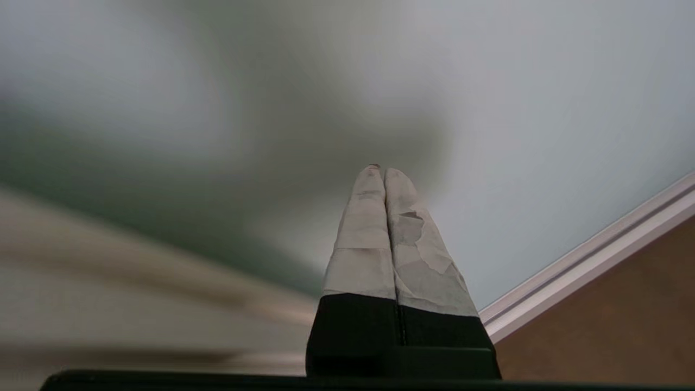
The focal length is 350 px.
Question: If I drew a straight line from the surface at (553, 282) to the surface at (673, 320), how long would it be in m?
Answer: 0.222m

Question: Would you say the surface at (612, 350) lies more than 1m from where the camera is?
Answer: nope

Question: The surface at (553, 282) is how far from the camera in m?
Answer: 0.636m

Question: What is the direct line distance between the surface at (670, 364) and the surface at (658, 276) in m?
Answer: 0.155m

